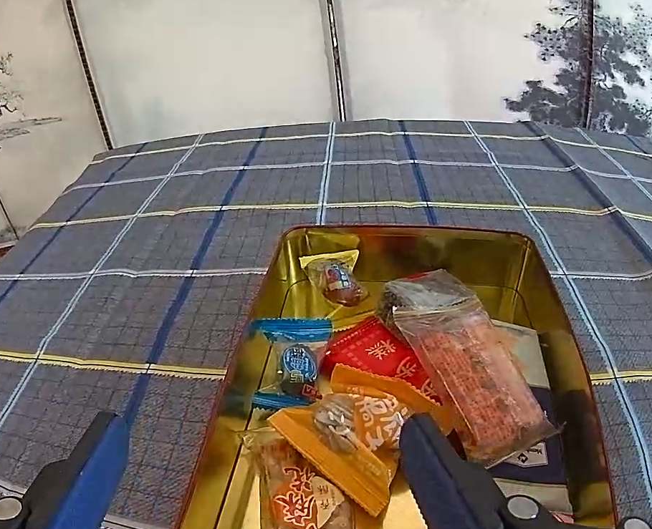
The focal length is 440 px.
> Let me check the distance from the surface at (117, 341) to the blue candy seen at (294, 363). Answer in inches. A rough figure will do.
6 in
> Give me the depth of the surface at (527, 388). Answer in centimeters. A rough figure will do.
19 cm
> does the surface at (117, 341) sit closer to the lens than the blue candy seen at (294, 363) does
no
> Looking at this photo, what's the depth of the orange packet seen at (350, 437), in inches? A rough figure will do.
7 in
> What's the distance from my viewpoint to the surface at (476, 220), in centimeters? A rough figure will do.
40 cm
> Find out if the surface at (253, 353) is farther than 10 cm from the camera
yes
